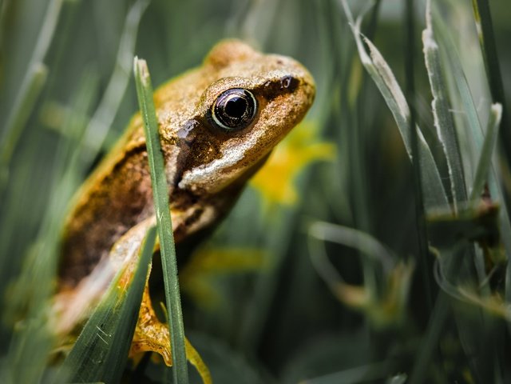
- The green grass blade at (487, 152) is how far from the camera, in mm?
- approximately 115 millimetres
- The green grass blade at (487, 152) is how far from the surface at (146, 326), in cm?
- approximately 6.1 centimetres
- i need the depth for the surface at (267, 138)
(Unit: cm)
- approximately 13.4 centimetres
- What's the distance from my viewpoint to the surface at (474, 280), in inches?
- approximately 4.9 inches
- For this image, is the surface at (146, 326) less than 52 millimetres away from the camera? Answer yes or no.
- no
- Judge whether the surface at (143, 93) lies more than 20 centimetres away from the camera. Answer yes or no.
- no
